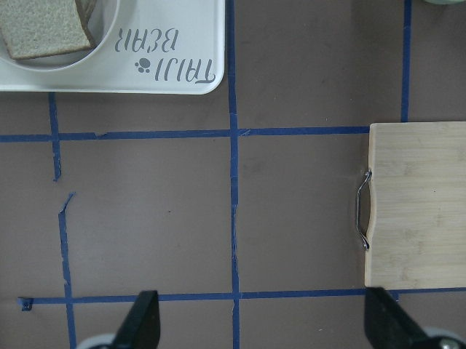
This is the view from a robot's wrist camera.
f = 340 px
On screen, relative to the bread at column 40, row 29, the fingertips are lower.
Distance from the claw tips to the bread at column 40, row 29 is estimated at 16.8 in.
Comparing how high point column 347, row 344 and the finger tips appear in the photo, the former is lower.
